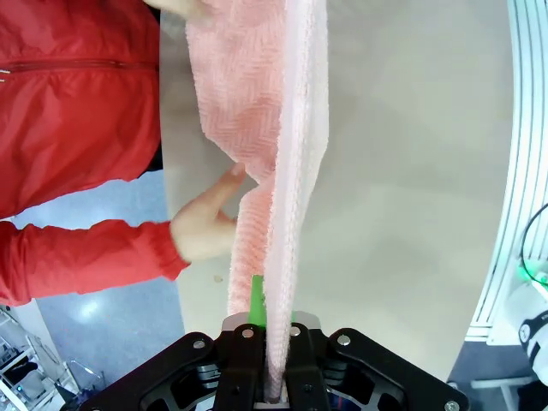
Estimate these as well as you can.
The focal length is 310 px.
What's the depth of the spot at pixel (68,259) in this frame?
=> 35.4 centimeters
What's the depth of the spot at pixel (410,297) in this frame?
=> 49.8 centimeters
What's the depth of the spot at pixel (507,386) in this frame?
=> 150.3 centimeters
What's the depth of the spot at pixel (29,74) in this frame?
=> 28.1 centimeters
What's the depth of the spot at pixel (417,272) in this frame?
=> 48.2 centimeters
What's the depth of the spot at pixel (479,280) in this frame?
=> 45.0 centimeters
